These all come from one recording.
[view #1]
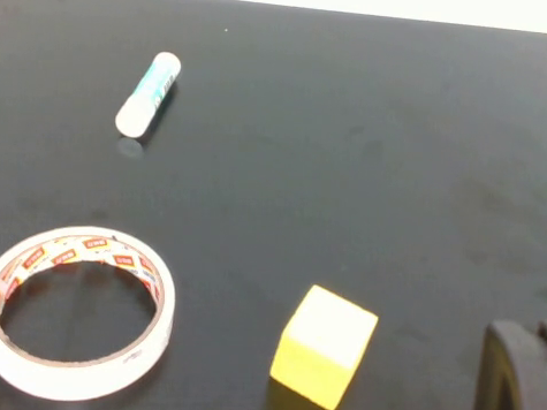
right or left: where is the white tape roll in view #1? left
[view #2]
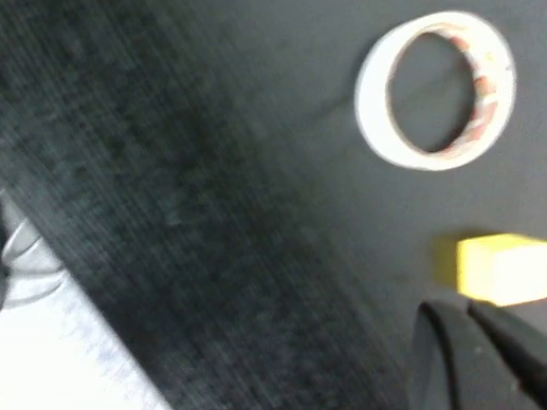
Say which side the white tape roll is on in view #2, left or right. right
